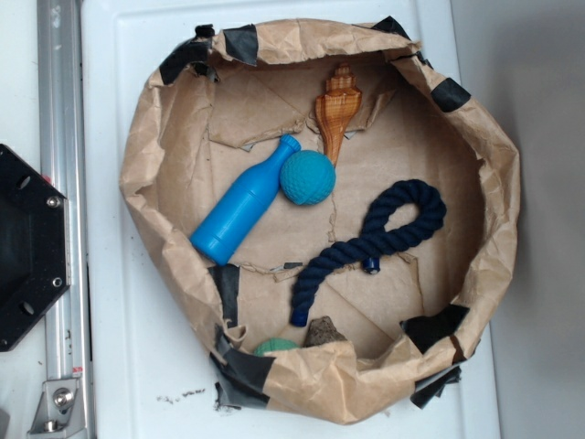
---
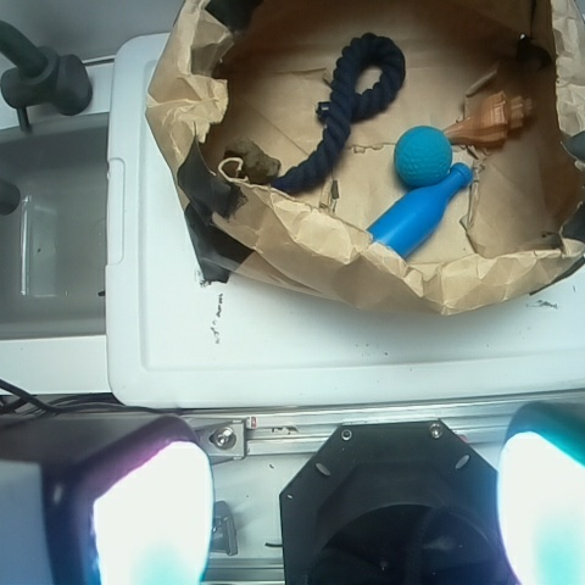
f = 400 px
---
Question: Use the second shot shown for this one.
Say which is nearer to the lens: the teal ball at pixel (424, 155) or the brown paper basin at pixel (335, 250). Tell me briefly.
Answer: The brown paper basin.

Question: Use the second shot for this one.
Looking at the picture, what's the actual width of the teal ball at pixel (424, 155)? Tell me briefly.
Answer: Around 4.0 centimetres across.

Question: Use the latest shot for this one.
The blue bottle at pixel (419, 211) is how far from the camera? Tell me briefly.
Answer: It's about 27.8 centimetres away.

